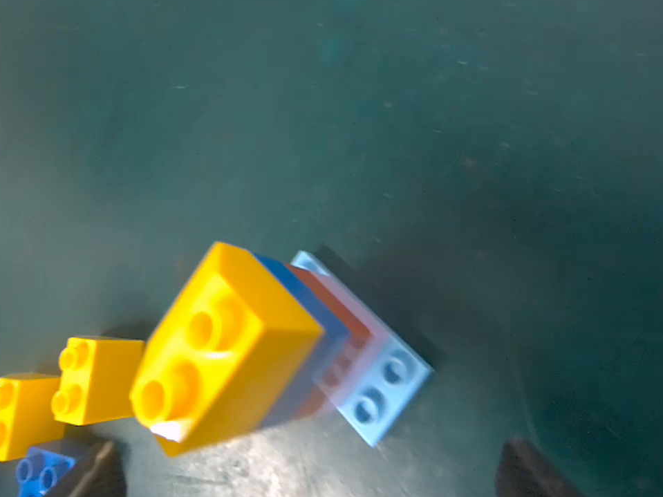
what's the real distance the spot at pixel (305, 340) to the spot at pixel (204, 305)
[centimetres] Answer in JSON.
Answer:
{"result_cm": 2.6}
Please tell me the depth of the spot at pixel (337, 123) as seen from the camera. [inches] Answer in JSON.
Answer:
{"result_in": 8.0}
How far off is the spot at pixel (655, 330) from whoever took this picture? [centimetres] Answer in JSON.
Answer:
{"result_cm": 15.0}
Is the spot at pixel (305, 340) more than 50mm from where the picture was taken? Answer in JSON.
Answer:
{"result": true}
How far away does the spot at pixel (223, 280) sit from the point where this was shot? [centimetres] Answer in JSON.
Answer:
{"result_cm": 9.5}
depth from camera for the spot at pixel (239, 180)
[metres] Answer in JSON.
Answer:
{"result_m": 0.216}
